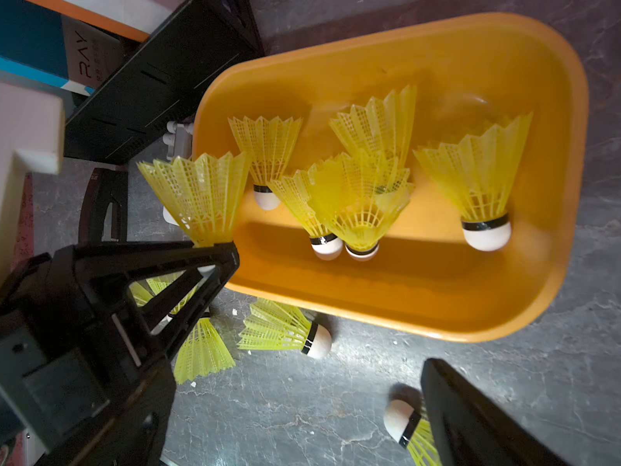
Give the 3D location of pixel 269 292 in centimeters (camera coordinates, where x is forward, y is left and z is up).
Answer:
(19.8, 3.1, -4.2)

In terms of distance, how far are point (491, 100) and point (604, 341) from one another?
16.4cm

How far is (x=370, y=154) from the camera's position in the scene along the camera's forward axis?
0.606 ft

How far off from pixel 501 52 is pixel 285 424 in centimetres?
33.6

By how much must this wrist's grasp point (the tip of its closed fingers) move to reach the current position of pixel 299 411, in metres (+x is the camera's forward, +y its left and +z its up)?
(0.174, 0.008, -0.122)

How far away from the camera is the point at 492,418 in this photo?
0.070 metres

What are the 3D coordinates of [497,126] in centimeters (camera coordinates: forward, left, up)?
(14.3, -9.8, 5.2)

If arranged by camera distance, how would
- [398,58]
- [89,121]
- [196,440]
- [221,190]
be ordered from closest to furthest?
[221,190], [398,58], [89,121], [196,440]

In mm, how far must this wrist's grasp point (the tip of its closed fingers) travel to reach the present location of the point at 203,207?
98

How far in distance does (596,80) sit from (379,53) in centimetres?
13.8

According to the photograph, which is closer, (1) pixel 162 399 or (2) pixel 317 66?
(1) pixel 162 399

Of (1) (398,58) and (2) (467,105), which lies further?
(2) (467,105)

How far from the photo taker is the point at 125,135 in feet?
0.963

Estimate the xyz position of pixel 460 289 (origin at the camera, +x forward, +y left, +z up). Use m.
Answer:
(0.194, -0.107, -0.038)

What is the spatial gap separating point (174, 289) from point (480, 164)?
203mm

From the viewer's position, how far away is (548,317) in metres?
0.191

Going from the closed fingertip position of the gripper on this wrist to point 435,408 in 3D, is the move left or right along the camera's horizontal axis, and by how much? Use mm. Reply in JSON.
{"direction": "right", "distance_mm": 46}

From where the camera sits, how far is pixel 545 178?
143 millimetres

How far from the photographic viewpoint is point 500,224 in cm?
17.2

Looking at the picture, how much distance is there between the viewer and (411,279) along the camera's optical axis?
21.5 centimetres

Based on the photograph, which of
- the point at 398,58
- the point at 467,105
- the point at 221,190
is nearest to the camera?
the point at 221,190

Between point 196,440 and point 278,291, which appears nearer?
point 278,291

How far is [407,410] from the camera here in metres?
0.214

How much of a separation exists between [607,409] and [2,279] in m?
0.344

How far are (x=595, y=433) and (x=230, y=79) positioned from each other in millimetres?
345

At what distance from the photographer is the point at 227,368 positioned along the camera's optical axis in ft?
0.976

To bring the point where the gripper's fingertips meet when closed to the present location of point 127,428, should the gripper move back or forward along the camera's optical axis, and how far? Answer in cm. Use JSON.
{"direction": "back", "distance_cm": 2.5}
